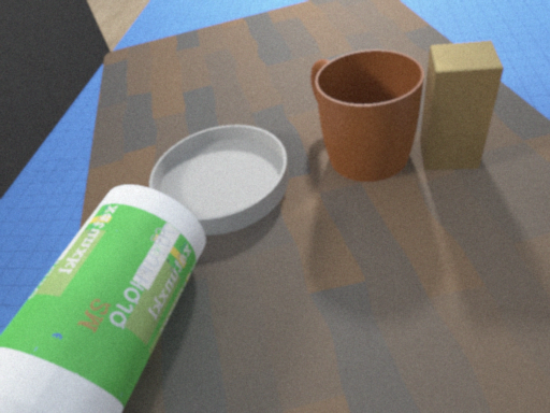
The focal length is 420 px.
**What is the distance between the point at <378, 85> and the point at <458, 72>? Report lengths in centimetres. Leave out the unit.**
7.7

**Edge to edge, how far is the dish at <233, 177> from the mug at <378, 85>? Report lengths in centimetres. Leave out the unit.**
3.0

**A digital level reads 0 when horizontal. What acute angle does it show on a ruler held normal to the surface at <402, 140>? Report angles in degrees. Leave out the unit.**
4

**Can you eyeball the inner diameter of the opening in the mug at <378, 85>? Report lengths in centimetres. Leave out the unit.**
6.8

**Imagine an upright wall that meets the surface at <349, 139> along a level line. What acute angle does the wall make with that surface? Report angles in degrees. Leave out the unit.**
2

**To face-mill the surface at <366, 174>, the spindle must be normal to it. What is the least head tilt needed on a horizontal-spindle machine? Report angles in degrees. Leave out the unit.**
10

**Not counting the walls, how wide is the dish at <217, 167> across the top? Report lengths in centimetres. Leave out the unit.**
10.3

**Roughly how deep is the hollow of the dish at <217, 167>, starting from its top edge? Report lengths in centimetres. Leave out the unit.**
1.3

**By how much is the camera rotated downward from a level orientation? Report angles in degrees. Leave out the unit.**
45

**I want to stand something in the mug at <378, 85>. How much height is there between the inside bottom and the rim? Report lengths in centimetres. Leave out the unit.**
6.5

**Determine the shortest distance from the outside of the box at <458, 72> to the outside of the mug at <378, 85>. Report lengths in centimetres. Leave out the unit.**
0.4

